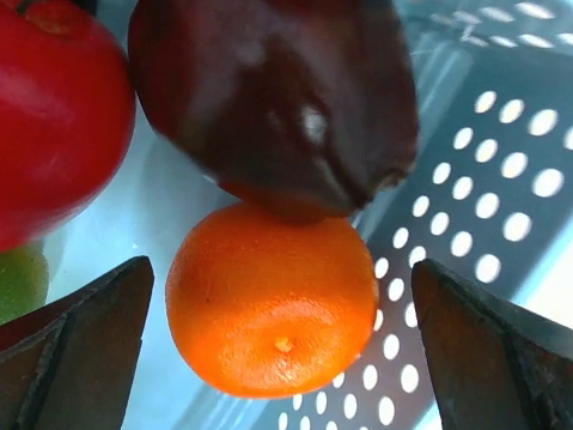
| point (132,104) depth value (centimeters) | 13.1 |
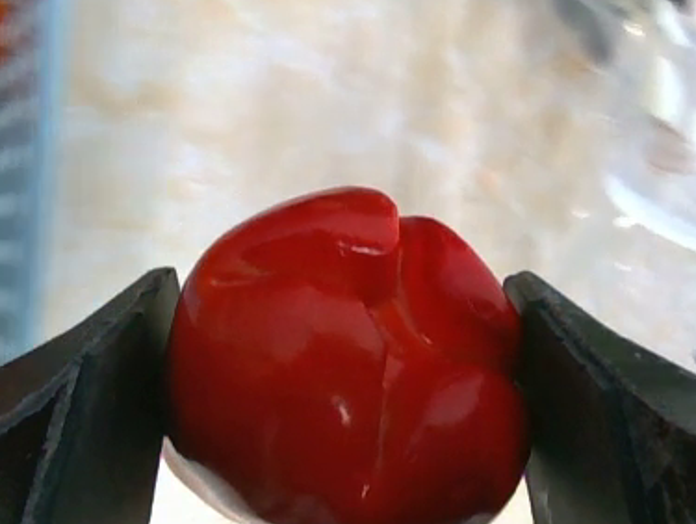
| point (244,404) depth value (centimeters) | 10.7 |
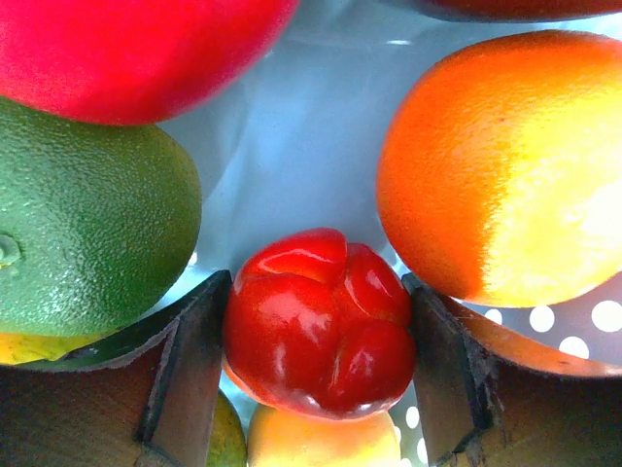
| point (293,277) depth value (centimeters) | 10.7 |
